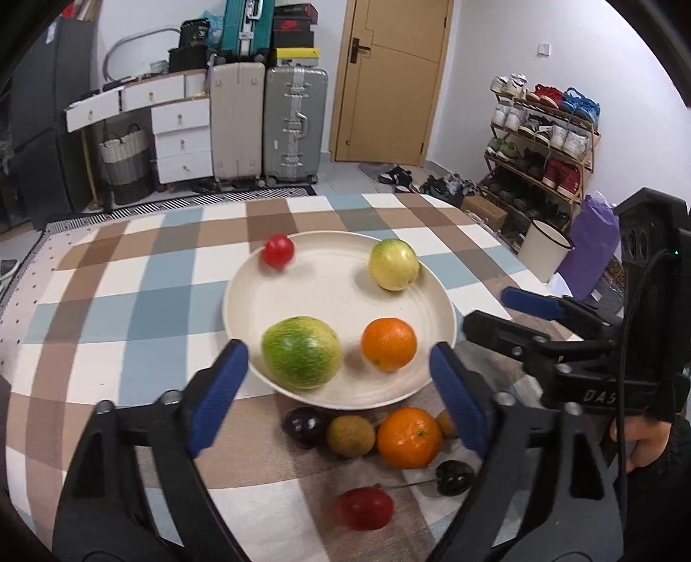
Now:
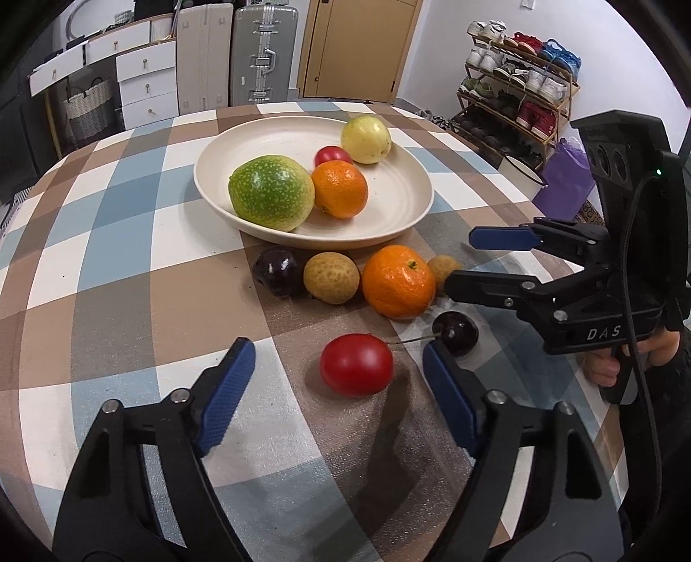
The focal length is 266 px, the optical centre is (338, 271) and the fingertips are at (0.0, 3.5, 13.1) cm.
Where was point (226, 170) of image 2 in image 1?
[256, 306]
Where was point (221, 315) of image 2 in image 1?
[254, 457]
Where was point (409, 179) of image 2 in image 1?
[433, 306]
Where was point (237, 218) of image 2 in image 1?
[270, 381]
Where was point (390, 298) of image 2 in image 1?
[400, 459]
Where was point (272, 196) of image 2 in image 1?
[302, 367]
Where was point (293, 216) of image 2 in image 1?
[321, 383]
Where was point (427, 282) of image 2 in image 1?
[434, 444]
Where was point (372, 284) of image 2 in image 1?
[386, 447]
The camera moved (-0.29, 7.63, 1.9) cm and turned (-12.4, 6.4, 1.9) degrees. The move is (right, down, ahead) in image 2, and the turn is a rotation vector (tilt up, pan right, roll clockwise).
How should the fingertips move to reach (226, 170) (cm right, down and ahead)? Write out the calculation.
Match in image 1: (256, 306)
Lens distortion: too large to triangulate
Depth by eye ≈ 23.4 cm
Right of the camera ≈ -11.1 cm
Down from the camera ≈ -10.0 cm
From the fingertips = (right, down, depth) − fingertips = (-11.1, -10.0, 23.4) − (0.0, 3.5, 13.1) = (-11.1, -13.5, 10.3) cm
Would closing now pinch that exact spot? no
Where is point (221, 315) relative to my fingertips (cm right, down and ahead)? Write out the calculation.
Match in image 1: (254, 457)
Lens distortion: too large to triangulate
Depth by eye ≈ 15.3 cm
Right of the camera ≈ -7.3 cm
Down from the camera ≈ 2.8 cm
From the fingertips = (right, down, depth) − fingertips = (-7.3, 2.8, 15.3) − (0.0, 3.5, 13.1) = (-7.3, -0.7, 2.2) cm
Would closing now pinch that exact spot? no
